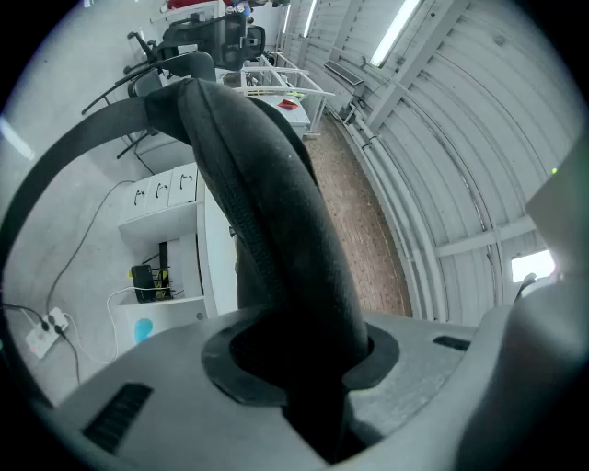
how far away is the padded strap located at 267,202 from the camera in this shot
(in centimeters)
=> 5.9
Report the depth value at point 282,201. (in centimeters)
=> 5.9
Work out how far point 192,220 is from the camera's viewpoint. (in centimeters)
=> 85.1
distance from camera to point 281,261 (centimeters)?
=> 6.3
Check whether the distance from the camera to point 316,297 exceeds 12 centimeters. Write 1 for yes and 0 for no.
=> 0
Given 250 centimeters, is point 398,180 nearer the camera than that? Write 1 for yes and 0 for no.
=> 1
